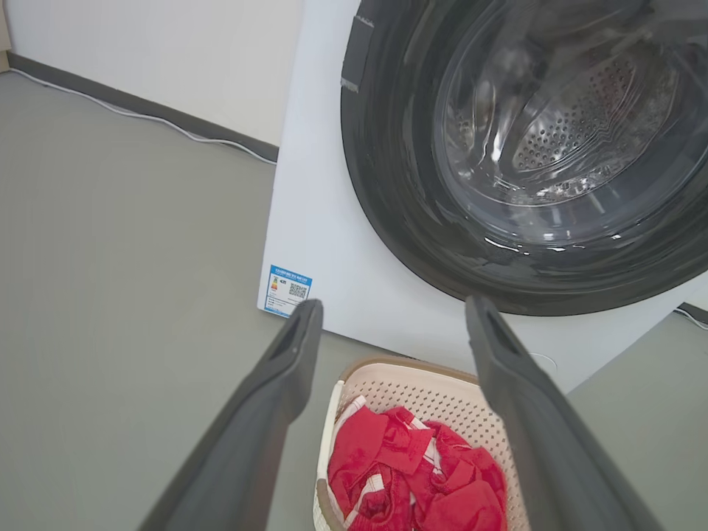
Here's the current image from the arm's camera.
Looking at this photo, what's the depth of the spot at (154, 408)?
Around 55.4cm.

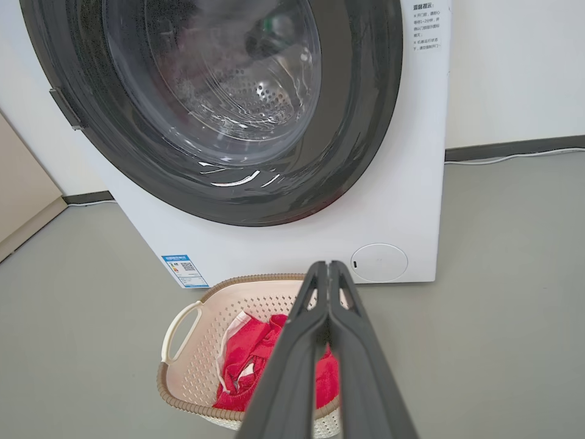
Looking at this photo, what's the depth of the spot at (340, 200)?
Around 56.2cm.

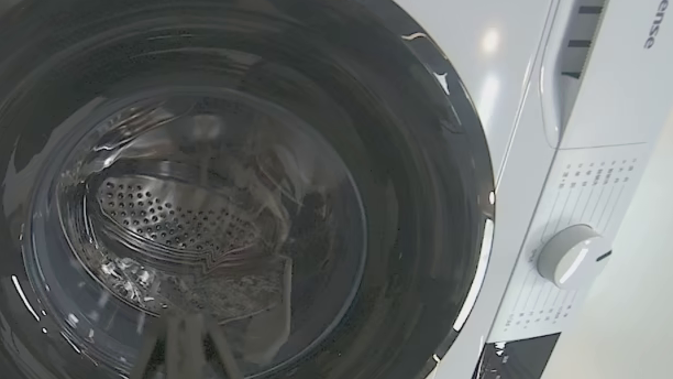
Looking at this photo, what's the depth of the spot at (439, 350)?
Around 56.8cm.

